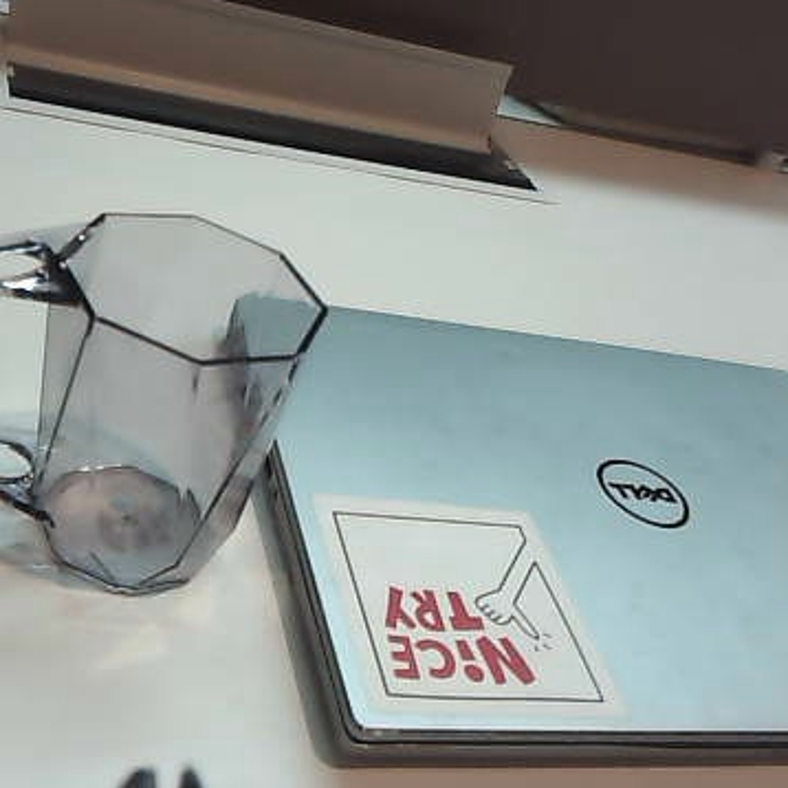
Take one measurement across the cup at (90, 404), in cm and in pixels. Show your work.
Actual size ~ 10.9 cm
Endpoints: (37, 528), (174, 213)
Size in pixels = sqrt((174 - 37)**2 + (528 - 213)**2) = 344 px
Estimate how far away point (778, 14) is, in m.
0.802
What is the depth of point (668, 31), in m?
0.793
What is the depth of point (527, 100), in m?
0.816
